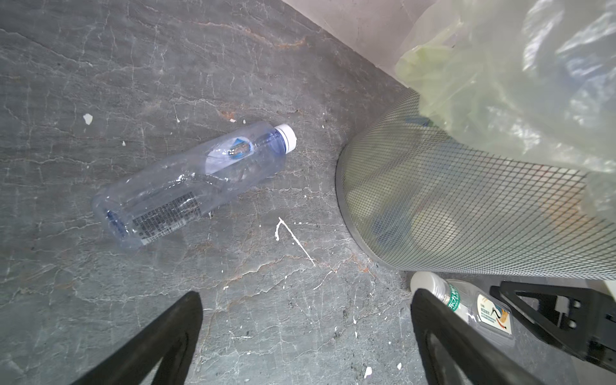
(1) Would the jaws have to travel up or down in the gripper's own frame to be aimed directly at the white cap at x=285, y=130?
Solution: up
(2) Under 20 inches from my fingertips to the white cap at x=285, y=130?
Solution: yep
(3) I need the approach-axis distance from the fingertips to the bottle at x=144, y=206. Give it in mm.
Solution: 73
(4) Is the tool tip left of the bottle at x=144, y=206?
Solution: nope
